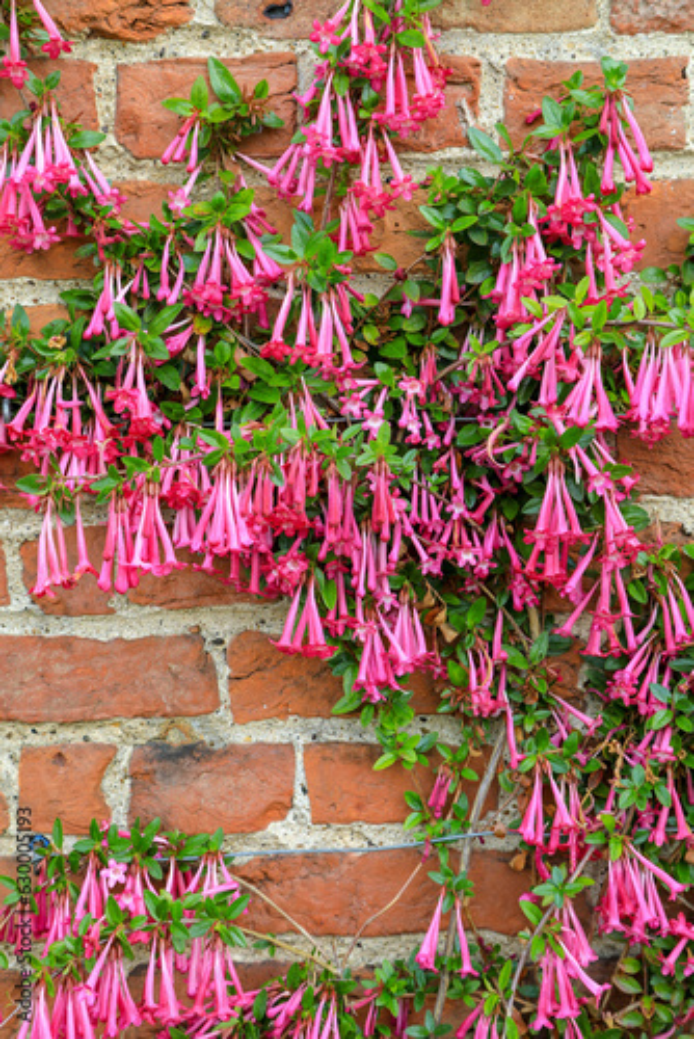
### Tell me the distance between the camera and the red brick seen at [372, 890]. No need to be exact.
0.91 metres

### Find the depth of the spot at [158, 152]. No need to be exact.
0.90 metres

### What's the camera depth reading for the branch seen at [466, 863]? No need to be exact.
0.90 metres

### Give me the direct distance from the branch seen at [466, 863] to the pink tubular flower seen at [431, 940]. No need to be exact.
0.06 metres

### How far off is the pink tubular flower seen at [431, 940] from whoever took this picture? No need to be exact.
0.87 metres

